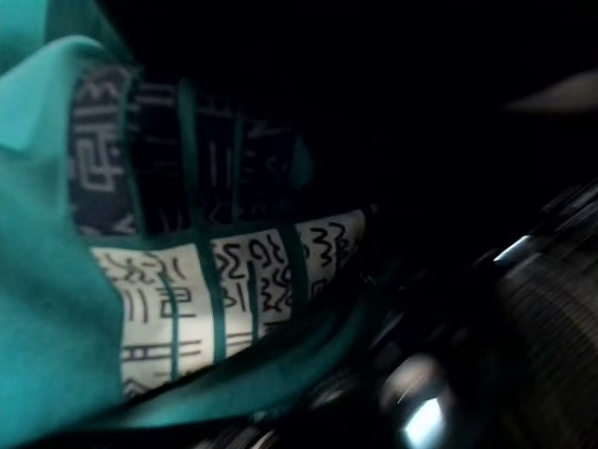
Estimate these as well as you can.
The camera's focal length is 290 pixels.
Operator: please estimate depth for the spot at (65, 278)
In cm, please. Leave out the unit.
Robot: 6.6
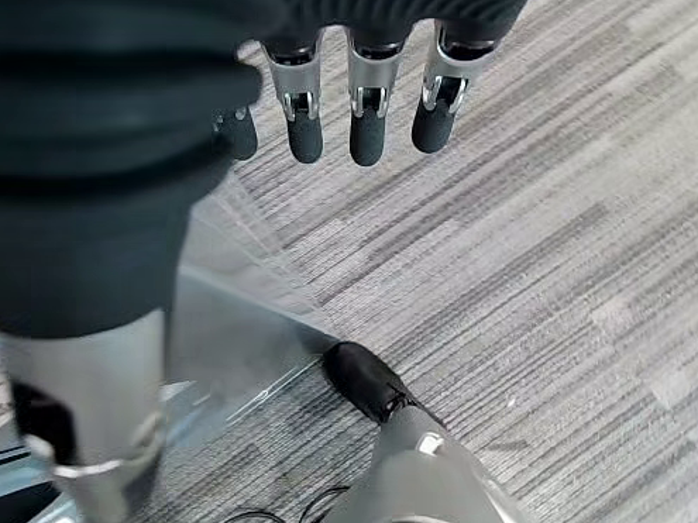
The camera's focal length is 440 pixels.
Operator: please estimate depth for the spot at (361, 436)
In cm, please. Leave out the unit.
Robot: 56.7
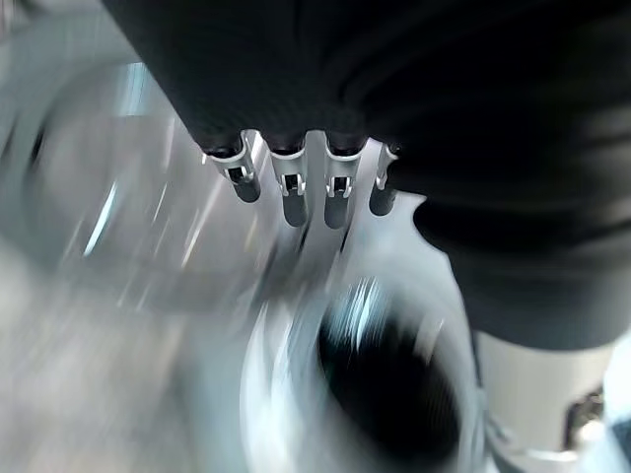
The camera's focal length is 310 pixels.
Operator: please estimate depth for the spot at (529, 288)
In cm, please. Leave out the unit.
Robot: 7.0
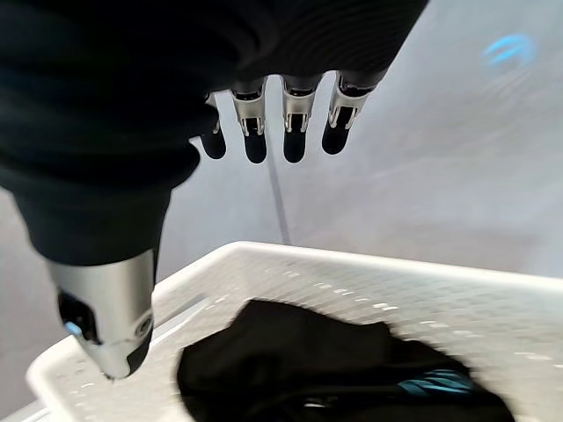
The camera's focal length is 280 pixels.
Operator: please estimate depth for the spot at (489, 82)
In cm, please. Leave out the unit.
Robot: 32.6
